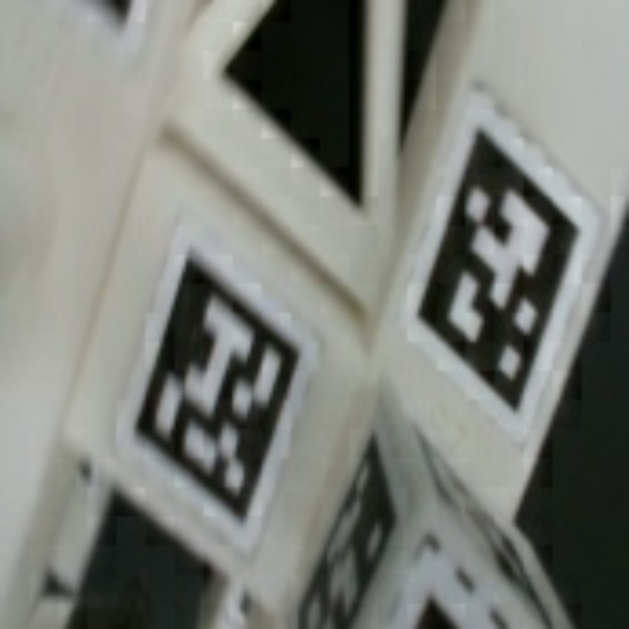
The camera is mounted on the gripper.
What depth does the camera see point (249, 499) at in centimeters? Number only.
10.6

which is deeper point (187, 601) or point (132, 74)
point (187, 601)

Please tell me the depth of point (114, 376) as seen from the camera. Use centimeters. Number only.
10.3

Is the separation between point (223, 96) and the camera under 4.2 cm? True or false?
false

